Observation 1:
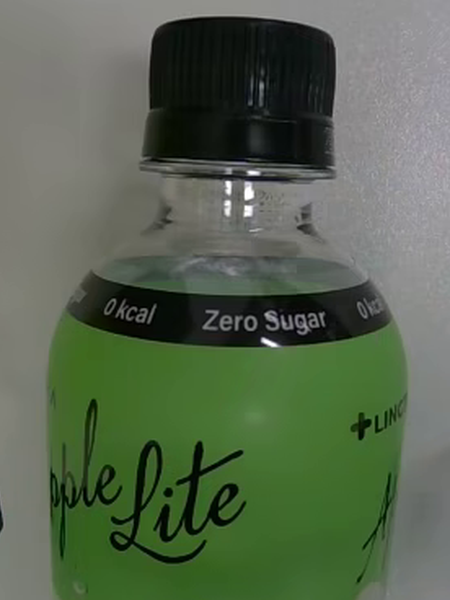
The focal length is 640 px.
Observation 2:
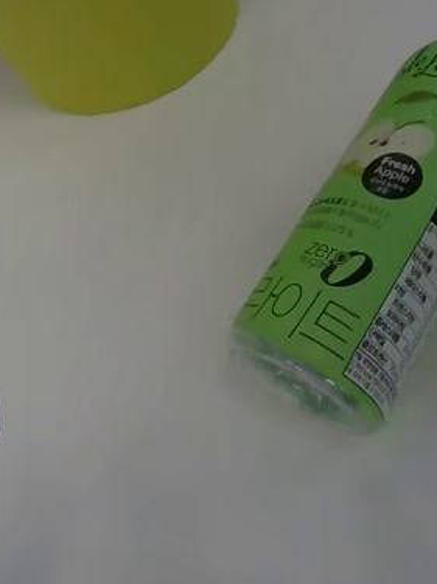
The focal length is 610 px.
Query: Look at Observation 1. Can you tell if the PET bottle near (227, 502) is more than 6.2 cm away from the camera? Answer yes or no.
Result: yes
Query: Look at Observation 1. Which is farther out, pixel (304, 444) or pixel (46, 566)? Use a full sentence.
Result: Between pixel (304, 444) and pixel (46, 566), the object deeper in the scene is pixel (46, 566).
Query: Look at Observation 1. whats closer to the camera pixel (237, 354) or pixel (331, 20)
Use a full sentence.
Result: Between pixel (237, 354) and pixel (331, 20), the one closer to the camera is pixel (237, 354).
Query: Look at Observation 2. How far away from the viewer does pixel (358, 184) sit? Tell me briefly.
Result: Looking through the camera, pixel (358, 184) is about 22.2 cm away.
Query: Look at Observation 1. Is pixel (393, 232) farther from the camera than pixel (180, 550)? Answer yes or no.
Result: yes
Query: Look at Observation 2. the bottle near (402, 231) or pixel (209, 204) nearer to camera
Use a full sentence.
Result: Out of the bottle near (402, 231) and pixel (209, 204), closest to the camera is the bottle near (402, 231).
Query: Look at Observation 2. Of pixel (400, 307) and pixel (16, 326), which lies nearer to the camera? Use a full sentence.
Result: From the camera's viewpoint, the closer of pixel (400, 307) and pixel (16, 326) is pixel (400, 307).
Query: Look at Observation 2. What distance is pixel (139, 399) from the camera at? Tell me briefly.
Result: The camera sees pixel (139, 399) at a depth of 27.6 cm.
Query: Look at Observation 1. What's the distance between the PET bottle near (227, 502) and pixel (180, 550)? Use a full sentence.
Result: Measured point to point, the PET bottle near (227, 502) and pixel (180, 550) are 1.0 cm apart.
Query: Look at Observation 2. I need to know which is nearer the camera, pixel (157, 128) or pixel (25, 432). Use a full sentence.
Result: Of the two, pixel (157, 128) and pixel (25, 432), the one nearest the camera is pixel (25, 432).
